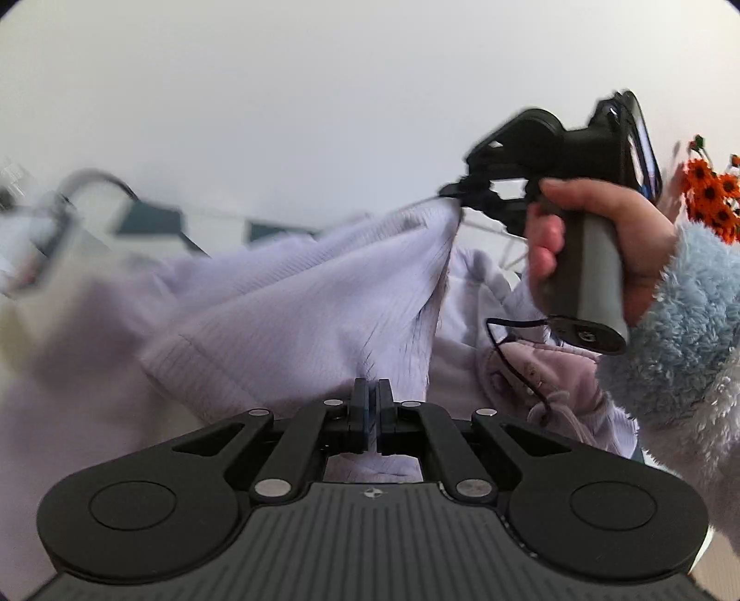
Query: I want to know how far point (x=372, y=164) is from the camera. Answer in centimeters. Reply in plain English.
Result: The range from the camera to point (x=372, y=164) is 42.6 cm.
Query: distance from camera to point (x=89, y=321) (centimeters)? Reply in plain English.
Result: Relative to the camera, point (x=89, y=321) sits at a depth of 18.8 cm.
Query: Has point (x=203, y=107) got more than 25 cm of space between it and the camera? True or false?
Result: True
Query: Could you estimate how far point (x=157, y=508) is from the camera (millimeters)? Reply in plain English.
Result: The camera sees point (x=157, y=508) at a depth of 45 mm.
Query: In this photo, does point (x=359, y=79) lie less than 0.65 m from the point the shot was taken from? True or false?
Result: True
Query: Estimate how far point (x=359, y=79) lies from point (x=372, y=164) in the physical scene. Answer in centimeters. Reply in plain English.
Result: The direct distance between point (x=372, y=164) and point (x=359, y=79) works out to 11.8 cm.
